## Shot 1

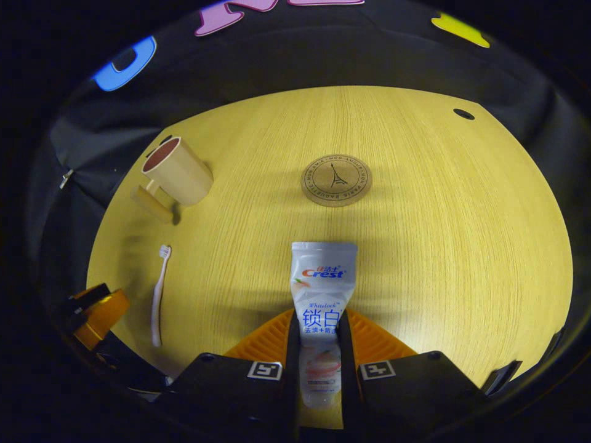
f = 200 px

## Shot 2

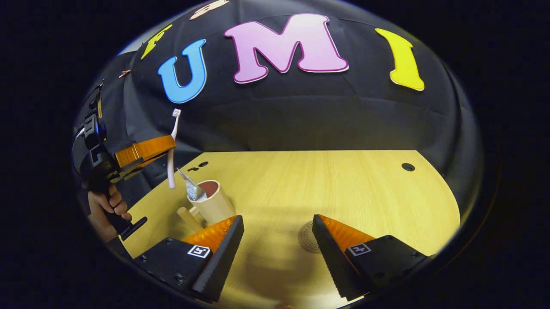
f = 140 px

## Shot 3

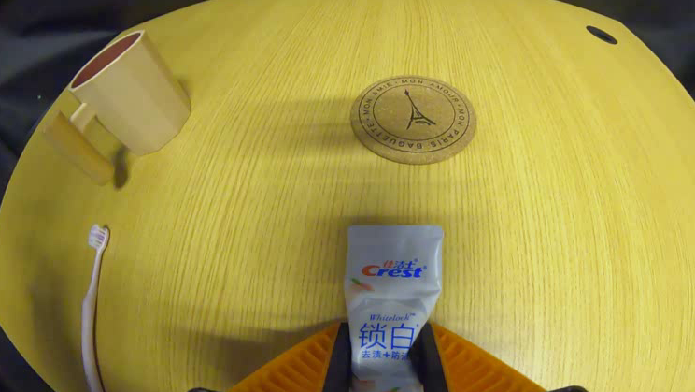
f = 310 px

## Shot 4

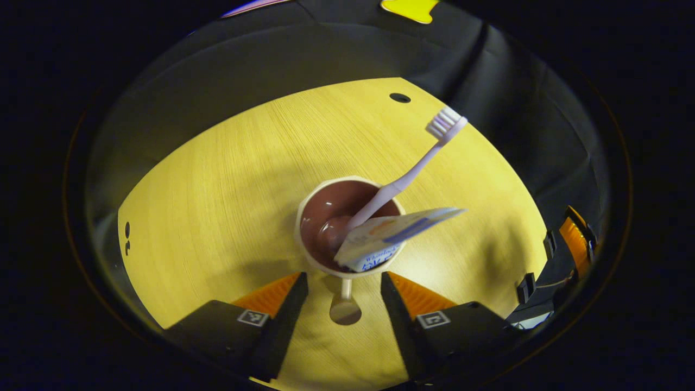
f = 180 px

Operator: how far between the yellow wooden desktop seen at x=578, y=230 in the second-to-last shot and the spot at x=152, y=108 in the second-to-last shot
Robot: roughly 33.6cm
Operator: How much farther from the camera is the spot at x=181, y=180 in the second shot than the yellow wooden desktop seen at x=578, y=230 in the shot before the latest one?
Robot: 35.9cm
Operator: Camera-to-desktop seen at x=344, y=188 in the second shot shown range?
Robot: roughly 32.1cm
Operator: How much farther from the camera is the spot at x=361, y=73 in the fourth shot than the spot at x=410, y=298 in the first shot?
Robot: 15.3cm
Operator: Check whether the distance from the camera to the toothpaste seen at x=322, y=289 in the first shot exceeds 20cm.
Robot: no
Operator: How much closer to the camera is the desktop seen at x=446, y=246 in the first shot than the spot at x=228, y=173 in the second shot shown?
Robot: 33.2cm
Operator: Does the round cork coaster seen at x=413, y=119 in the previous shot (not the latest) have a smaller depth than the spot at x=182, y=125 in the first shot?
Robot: yes
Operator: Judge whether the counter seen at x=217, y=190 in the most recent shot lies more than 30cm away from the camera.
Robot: no
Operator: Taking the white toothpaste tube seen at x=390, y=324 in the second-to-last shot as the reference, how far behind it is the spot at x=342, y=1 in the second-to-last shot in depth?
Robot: roughly 22.6cm
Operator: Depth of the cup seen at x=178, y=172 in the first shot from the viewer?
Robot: roughly 24.0cm
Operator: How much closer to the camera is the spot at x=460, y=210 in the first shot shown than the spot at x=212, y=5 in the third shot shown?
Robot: 23.2cm
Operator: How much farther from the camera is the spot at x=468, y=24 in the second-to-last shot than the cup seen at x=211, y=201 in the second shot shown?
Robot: 5.8cm
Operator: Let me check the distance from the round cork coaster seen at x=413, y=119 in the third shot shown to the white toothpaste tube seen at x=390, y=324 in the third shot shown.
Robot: roughly 16.3cm
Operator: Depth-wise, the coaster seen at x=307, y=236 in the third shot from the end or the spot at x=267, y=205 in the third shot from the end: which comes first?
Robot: the coaster seen at x=307, y=236 in the third shot from the end
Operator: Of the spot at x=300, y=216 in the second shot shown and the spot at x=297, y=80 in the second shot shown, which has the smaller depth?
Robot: the spot at x=300, y=216 in the second shot shown
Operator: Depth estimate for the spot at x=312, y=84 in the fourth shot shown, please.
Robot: roughly 29.6cm
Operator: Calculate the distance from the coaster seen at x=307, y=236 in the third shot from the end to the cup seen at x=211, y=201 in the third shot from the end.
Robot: roughly 19.6cm
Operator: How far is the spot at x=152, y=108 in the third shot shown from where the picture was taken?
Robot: roughly 20.0cm
